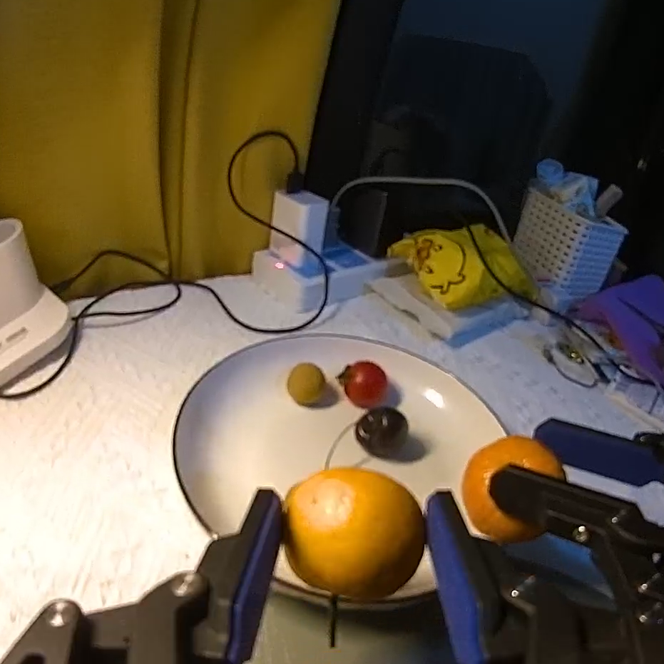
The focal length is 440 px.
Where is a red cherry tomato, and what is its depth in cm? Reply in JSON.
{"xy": [363, 379], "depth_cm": 25.7}
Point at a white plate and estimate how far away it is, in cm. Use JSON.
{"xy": [240, 437], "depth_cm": 22.8}
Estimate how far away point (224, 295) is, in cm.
34.8
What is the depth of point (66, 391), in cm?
23.2
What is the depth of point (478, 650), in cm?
6.6
